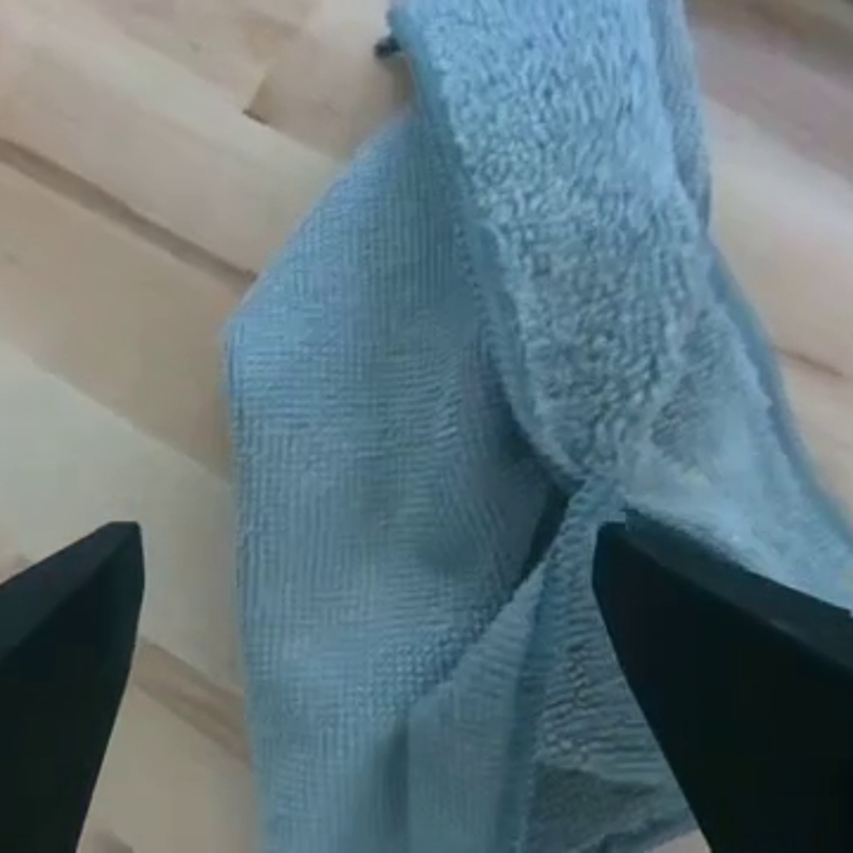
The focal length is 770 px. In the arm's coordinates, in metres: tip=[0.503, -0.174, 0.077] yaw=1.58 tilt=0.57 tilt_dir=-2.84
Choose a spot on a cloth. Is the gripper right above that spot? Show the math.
Cloth: pixel (515, 475)
Going straight down, the gripper lands at: (423, 564)
Gap right in the picture ≈ 0.019 m
Gap up in the picture ≈ 0.018 m
Picture right, in the arm's axes = (cos(yaw), sin(yaw)) = (cos(1.58), sin(1.58)) = (-0.009, 1.000)
Picture up, in the arm's axes = (-sin(yaw), cos(yaw)) = (-1.000, -0.009)
Move = gap right × picture right + gap up × picture up = 0.019 × (-0.009, 1.000) + 0.018 × (-1.000, -0.009) = (-0.018, 0.019) m
Goal = tip + move = (0.503, -0.174) + (-0.018, 0.019) = (0.485, -0.155) m
Length of the move = √((-0.018)² + 0.019²) = 0.026 m
Lined up (within 0.02 m)? 0.026 ≥ 0.02, so no
